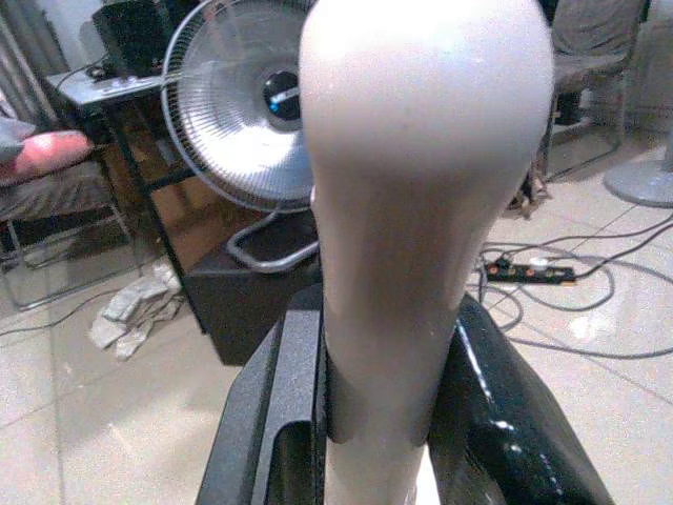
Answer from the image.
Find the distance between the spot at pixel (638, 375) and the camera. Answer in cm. It's 85.1 centimeters away.
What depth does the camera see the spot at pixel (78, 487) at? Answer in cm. Somewhere near 84.2 centimeters.
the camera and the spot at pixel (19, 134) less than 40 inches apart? No
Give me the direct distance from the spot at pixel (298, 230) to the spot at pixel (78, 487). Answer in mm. Just about 679 millimeters.
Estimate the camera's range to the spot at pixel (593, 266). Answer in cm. 112.3 centimeters from the camera.
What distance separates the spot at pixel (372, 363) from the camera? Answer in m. I'd estimate 0.063 meters.
